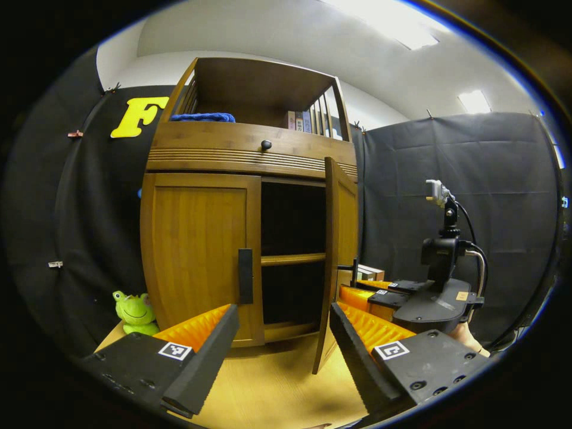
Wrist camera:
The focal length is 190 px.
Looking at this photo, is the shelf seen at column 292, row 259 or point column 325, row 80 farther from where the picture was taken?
point column 325, row 80
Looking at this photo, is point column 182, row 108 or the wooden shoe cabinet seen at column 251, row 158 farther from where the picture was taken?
point column 182, row 108
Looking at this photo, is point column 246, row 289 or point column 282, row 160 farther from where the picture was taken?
point column 282, row 160
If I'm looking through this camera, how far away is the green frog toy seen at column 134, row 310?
about 361 millimetres
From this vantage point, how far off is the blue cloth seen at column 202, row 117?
about 443 millimetres
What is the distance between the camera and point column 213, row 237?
about 402 millimetres
